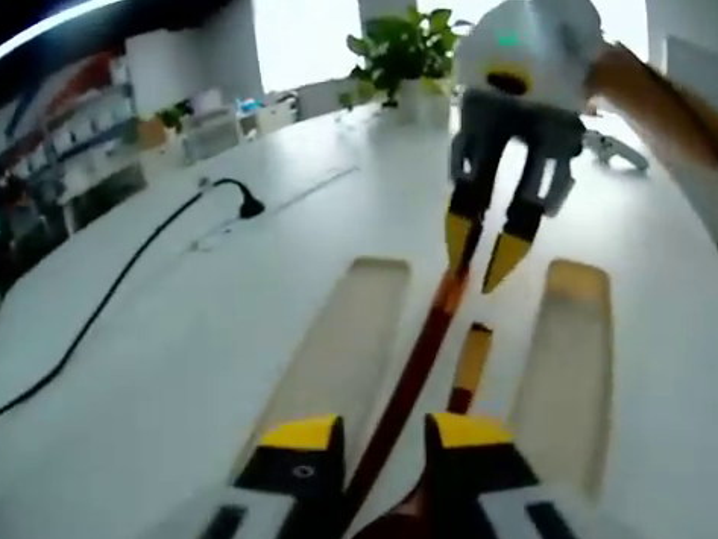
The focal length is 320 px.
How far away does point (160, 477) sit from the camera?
12.8 centimetres

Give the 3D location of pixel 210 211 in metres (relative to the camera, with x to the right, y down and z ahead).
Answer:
(-0.234, -0.090, 0.454)

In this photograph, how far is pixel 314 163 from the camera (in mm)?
570

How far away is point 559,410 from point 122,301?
0.409 metres

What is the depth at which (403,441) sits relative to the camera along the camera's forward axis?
5.58 inches

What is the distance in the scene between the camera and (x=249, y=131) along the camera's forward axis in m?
2.644

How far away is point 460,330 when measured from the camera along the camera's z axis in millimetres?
197

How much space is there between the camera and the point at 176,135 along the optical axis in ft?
7.329

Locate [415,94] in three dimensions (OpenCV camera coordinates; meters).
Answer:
(0.143, -0.475, 0.760)

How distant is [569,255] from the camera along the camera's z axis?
243mm

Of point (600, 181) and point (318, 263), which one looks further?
point (600, 181)

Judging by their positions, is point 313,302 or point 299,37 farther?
point 299,37

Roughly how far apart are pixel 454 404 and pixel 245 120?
3057 mm

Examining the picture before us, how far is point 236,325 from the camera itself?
23.2 centimetres

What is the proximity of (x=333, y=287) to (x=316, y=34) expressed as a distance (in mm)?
3524

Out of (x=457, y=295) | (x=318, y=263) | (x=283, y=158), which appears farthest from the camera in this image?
(x=283, y=158)

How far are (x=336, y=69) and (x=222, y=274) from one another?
3271 millimetres

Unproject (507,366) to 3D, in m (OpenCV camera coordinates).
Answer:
(0.087, 0.057, 0.166)

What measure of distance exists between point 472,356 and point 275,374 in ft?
0.398

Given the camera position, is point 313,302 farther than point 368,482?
Yes

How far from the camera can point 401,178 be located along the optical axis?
1.449 feet

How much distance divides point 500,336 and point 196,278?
28.4 centimetres

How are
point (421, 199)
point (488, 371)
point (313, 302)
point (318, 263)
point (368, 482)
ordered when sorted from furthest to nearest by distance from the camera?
point (421, 199), point (318, 263), point (313, 302), point (488, 371), point (368, 482)
